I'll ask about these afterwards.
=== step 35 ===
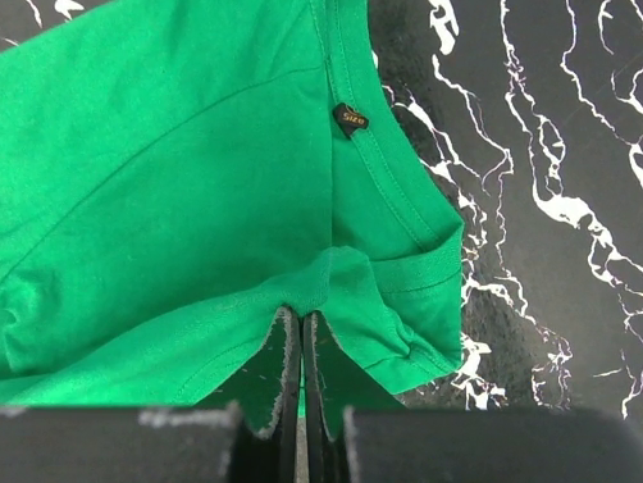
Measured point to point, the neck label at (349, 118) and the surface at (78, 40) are 5.6 inches apart.
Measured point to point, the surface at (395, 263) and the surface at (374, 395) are 7.1 inches apart.
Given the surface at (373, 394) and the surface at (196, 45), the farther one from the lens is the surface at (196, 45).
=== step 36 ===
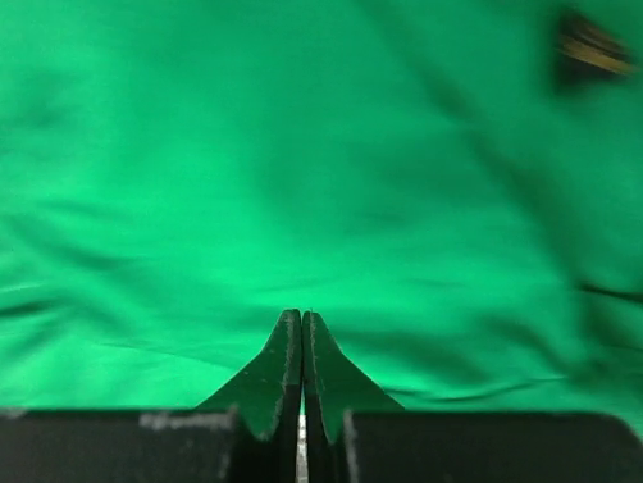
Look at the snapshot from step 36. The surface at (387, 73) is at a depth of 5.2 inches.
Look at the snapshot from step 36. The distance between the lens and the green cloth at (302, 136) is 5.9 inches.
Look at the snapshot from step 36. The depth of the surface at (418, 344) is 7.3 inches.
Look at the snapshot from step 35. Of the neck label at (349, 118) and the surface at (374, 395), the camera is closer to the surface at (374, 395).
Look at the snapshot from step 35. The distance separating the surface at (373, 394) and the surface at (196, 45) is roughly 8.7 inches.
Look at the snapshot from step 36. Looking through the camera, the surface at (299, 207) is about 6.6 inches away.
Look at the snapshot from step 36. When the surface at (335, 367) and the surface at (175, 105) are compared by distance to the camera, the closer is the surface at (335, 367).
